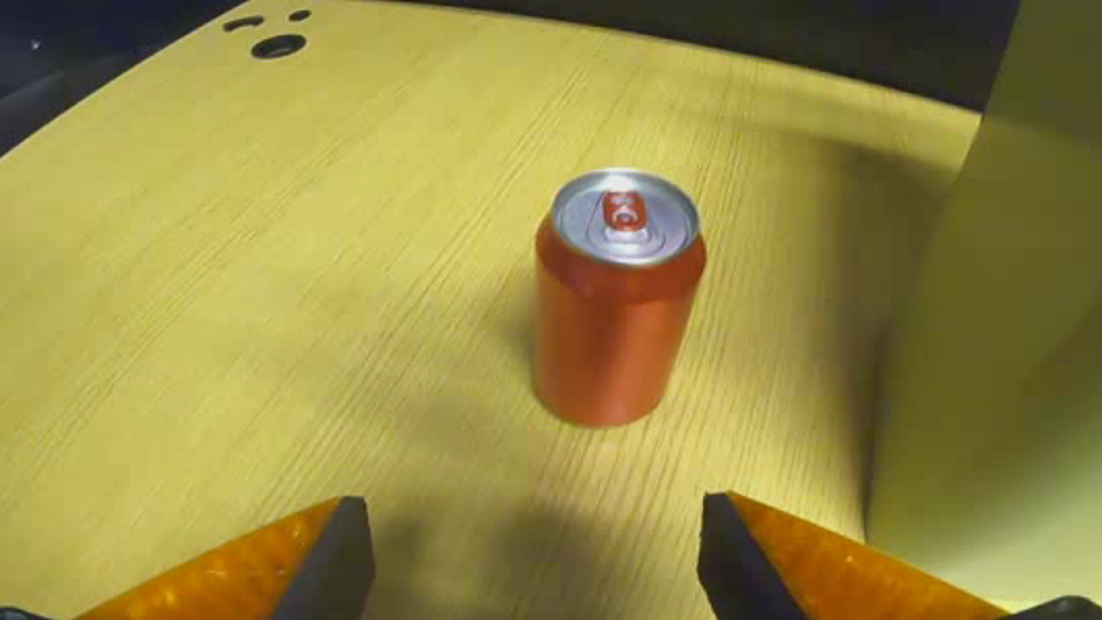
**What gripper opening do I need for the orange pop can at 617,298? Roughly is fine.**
6 centimeters wide.

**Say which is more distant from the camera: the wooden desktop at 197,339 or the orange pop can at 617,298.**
The wooden desktop, by depth.

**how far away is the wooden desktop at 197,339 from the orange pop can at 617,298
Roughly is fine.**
The distance is about 23 centimeters.

